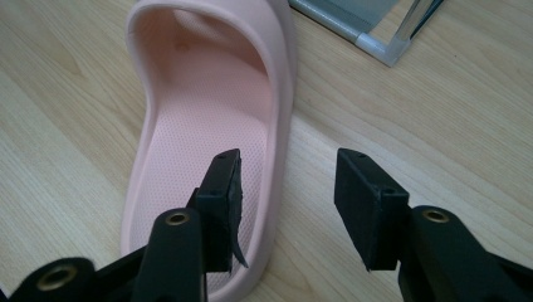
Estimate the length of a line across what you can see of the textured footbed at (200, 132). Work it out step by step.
Physical span ≈ 7.4 cm
Edge pixels: (145, 130), (267, 136)
Span in pixels = √((267 - 145)² + (136 - 130)²) = 122 px
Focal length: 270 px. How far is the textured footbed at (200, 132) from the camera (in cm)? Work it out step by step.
Distance = focal length · physical span / span in pixels = 270 · 7.4 / 122 = 16.4 cm
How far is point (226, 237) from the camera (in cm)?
7.5
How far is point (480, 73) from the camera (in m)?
0.219
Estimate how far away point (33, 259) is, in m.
0.167
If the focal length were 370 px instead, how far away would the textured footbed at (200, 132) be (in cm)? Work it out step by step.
Distance = focal length · physical span / span in pixels = 370 · 7.4 / 122 = 22.4 cm
